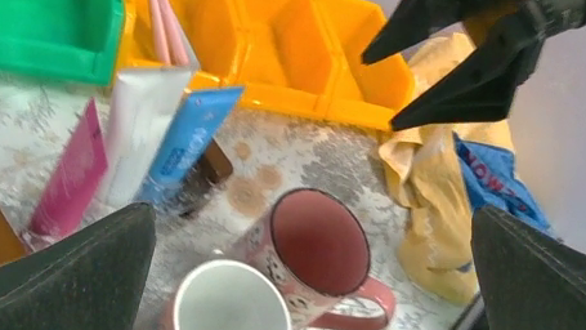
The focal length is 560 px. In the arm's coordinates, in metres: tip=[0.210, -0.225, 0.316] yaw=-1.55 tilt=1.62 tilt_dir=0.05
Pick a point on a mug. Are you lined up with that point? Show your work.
Mug: pixel (305, 244)
Spot straight below the gripper: below the picture
Error right in the picture ≈ 0.126 m
Error up in the picture ≈ 0.155 m
Picture right, in the arm's axes = (cos(yaw), sin(yaw)) = (cos(-1.55), sin(-1.55)) = (0.021, -1.000)
Picture up, in the arm's axes = (-sin(yaw), cos(yaw)) = (1.000, 0.021)
Move = error right × picture right + error up × picture up = 0.126 × (0.021, -1.000) + 0.155 × (1.000, 0.021) = (0.158, -0.123) m
Goal = tip + move = (0.210, -0.225) + (0.158, -0.123) = (0.368, -0.348) m
Distance to move = √(0.158² + (-0.123)²) = 0.200 m
Lined up (within 0.02 m)? 0.200 ≥ 0.02, so no
